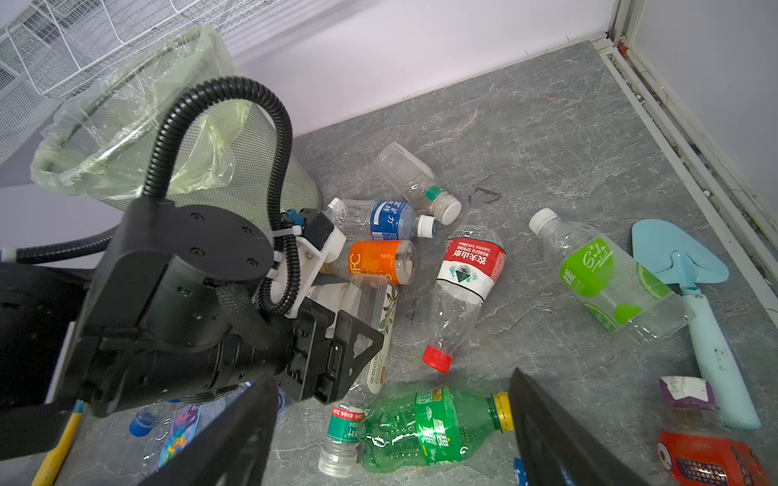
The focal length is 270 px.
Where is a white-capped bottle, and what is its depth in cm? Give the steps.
Pixel: (406, 173)
Endpoints: (383, 150), (454, 219)
Span in pixels = √((454 − 383)² + (219 − 150)²) = 99 px
Real span ≈ 16.5 cm
Distance = focal length × real span ÷ span in pixels = 270 × 16.5 ÷ 99 = 45.0 cm
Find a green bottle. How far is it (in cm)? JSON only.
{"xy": [430, 427], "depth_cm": 25.7}
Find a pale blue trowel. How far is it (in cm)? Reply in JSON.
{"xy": [665, 250], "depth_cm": 29.1}
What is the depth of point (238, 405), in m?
0.080
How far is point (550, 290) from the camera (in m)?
0.332
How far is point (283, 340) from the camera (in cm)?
22.5
